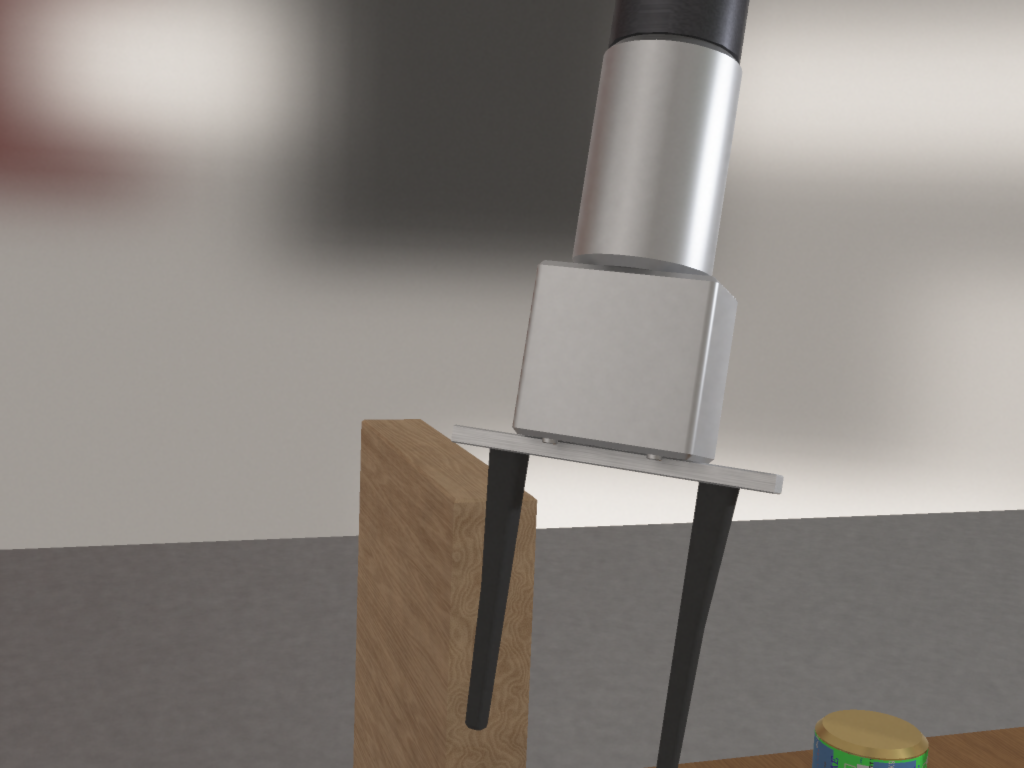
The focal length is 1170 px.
Q: Depth-wise, the surface at (823, 674) or the surface at (893, 758): which comes first?
A: the surface at (893, 758)
Q: Which object has the greater depth, the surface at (904, 742) or the surface at (709, 29)?
A: the surface at (904, 742)
Q: Who's farther from the camera here, the surface at (863, 720) or the surface at (561, 712)?
A: the surface at (561, 712)
Q: What's the depth to the surface at (721, 553)?
A: around 0.36 metres
Q: In three-dimensional space, how far apart are the surface at (863, 720) and the surface at (709, 29)?
A: around 0.50 metres
